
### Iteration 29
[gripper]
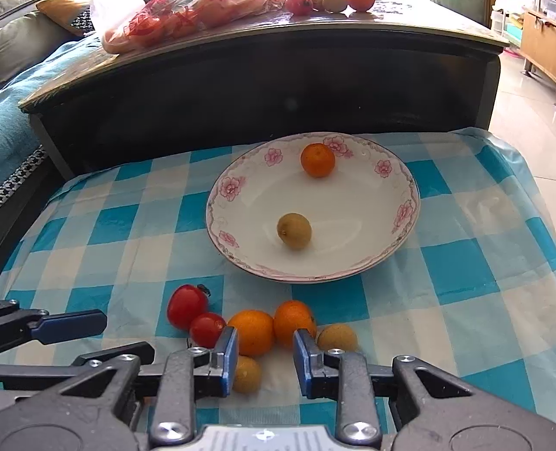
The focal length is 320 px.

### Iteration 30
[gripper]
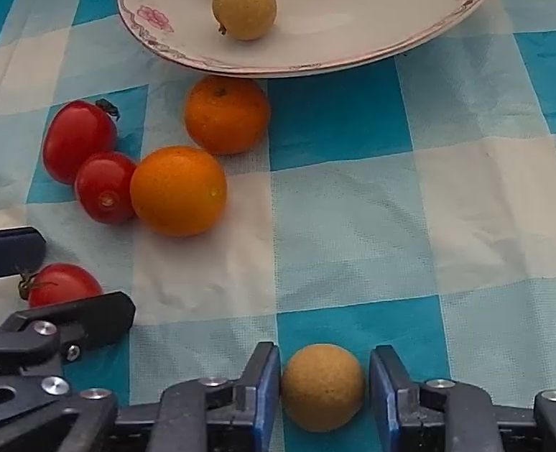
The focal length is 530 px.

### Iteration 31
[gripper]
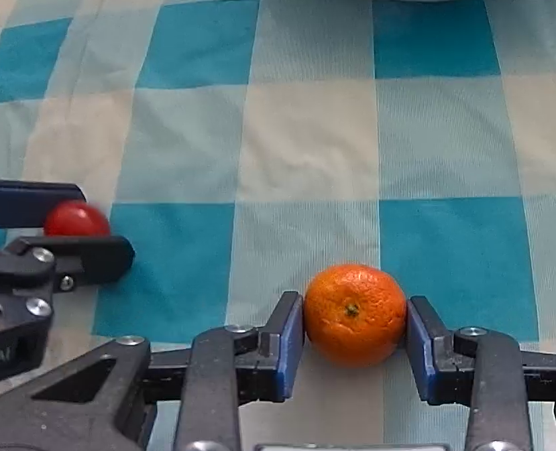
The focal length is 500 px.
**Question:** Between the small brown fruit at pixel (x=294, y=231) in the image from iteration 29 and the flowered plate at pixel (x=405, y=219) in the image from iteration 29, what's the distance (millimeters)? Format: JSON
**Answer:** {"result_mm": 86}


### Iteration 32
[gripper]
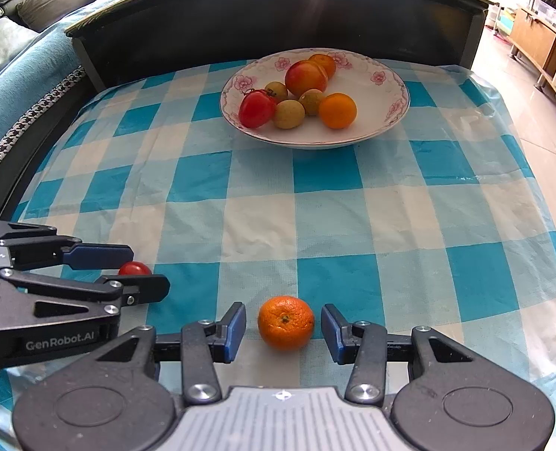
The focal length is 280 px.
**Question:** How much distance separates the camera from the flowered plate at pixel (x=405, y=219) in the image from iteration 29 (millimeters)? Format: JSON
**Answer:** {"result_mm": 233}

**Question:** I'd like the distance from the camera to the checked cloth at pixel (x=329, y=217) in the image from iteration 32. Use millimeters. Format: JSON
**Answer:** {"result_mm": 201}

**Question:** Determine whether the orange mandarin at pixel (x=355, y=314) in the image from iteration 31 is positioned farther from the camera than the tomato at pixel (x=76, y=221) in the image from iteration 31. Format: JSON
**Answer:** {"result": false}

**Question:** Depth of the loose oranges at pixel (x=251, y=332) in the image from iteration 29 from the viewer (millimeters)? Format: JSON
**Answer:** {"result_mm": 198}

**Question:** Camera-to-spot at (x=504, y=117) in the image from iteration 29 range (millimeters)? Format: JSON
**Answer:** {"result_mm": 898}

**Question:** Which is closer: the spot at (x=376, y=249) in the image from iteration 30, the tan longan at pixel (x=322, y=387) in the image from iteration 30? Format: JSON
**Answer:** {"result": "tan longan at pixel (x=322, y=387) in the image from iteration 30"}

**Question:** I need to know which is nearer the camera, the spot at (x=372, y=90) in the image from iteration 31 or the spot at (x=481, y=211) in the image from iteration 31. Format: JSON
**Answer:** {"result": "spot at (x=481, y=211) in the image from iteration 31"}

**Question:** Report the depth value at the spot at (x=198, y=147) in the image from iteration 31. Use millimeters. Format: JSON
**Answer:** {"result_mm": 204}

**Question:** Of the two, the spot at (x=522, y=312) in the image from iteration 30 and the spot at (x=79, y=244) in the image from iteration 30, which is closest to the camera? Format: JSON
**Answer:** {"result": "spot at (x=522, y=312) in the image from iteration 30"}

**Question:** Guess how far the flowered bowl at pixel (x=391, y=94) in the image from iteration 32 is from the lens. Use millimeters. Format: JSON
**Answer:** {"result_mm": 236}

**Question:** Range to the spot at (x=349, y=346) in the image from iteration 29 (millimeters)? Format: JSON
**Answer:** {"result_mm": 190}

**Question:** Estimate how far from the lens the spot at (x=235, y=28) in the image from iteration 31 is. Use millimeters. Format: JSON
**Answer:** {"result_mm": 224}

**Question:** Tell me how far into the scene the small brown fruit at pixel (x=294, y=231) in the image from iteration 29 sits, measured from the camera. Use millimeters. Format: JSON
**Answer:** {"result_mm": 250}

